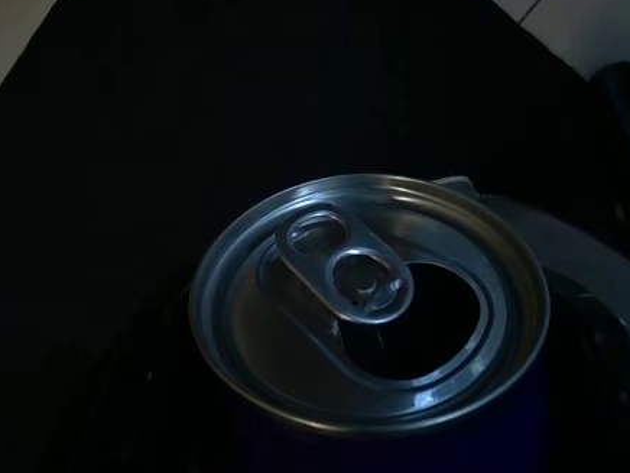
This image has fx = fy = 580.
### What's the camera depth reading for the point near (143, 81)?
0.572 m.

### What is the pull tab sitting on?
The pull tab is on the lid of the can.

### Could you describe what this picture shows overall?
A dimly lit close-up looks down on the metal top of an opened drink can, with its pull tab still attached. Most of the surroundings are very dark, with paler patches in the upper corners and a greyish curved shape to the right of the can.

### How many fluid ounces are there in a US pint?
16 fluid ounces

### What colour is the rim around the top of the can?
Silvery grey

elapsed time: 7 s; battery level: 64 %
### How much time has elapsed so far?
7 s

